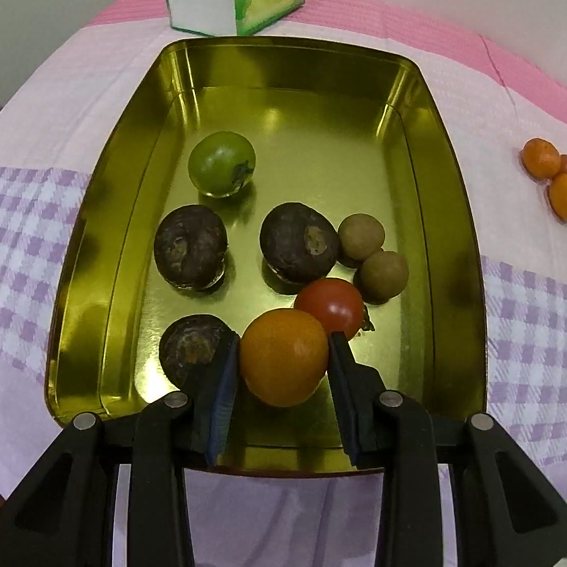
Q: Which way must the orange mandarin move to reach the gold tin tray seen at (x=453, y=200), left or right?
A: Right
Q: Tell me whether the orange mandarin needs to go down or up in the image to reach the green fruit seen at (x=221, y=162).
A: Up
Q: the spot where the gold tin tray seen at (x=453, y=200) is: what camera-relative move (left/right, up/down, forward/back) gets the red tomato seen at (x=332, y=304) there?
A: 2.5 inches right, 1.9 inches up and 0.2 inches forward
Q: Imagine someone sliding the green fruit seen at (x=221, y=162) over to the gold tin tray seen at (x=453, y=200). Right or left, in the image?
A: Right
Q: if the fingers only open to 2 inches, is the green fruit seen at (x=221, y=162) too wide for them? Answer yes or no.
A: No
